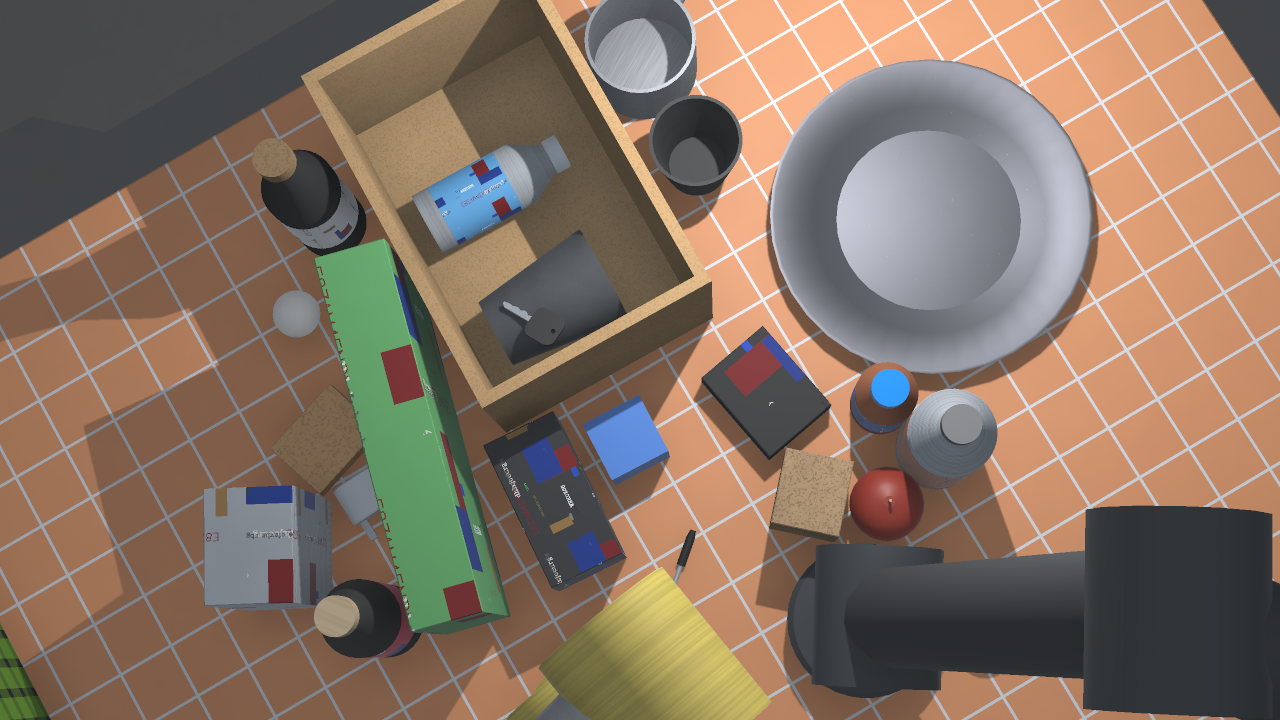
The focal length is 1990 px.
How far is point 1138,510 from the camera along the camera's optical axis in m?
1.00

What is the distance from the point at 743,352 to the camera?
1649 millimetres

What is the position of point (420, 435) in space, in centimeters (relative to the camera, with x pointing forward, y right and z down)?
(148.5, -16.4, 5.6)

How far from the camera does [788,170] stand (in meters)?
1.68

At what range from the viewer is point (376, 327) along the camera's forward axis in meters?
1.50

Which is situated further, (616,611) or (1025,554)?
(1025,554)

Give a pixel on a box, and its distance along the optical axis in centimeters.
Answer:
(811, 495), 158.2 centimeters

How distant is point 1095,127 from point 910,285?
0.21 meters

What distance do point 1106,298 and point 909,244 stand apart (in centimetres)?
17.1

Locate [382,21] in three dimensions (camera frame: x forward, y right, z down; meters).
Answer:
(2.685, -0.348, -0.458)

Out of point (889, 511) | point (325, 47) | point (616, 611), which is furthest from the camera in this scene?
point (325, 47)

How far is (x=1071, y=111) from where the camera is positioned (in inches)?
66.82

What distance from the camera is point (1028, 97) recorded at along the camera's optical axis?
167.7cm

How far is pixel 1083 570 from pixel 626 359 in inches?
25.11

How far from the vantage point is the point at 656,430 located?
1.62 metres

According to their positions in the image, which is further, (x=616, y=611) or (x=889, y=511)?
(x=889, y=511)

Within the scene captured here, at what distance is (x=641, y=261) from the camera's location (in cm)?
169.1

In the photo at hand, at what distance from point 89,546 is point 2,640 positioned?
4.07 inches
